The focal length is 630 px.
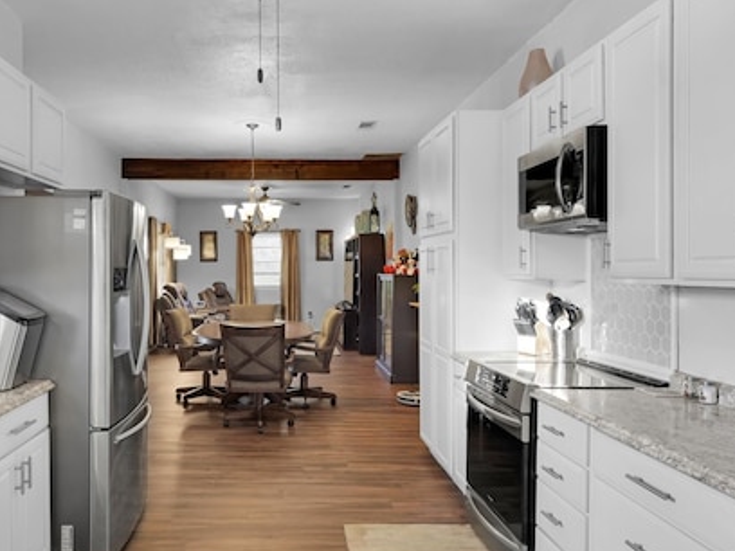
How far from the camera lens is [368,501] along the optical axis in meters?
3.65

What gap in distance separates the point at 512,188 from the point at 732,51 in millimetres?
1777

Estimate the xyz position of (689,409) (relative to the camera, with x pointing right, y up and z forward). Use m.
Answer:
(1.06, -0.45, 2.27)

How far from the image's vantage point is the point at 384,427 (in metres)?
5.28

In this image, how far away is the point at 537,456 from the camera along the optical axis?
2604mm

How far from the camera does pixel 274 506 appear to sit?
11.5ft

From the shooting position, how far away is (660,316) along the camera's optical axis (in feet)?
9.24

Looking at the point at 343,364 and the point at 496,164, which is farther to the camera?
the point at 343,364

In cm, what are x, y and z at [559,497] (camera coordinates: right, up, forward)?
(69, -81, 241)

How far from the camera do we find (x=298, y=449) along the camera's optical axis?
15.1ft

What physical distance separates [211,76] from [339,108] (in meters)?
1.36

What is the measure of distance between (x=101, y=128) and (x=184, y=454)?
3518mm

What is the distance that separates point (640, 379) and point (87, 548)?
2.49 m

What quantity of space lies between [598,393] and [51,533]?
2.33m

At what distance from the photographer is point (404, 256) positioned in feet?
24.5

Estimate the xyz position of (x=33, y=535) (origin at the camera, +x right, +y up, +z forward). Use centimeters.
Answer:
(-132, -104, 234)

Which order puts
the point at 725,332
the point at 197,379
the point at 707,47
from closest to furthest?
the point at 707,47
the point at 725,332
the point at 197,379

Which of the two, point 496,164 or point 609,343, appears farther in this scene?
point 496,164

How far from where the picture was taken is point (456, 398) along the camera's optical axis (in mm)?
3776

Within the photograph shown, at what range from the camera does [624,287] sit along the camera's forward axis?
10.2 ft

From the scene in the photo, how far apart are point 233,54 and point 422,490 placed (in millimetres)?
3050

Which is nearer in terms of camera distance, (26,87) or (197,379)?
(26,87)

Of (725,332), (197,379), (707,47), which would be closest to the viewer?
(707,47)
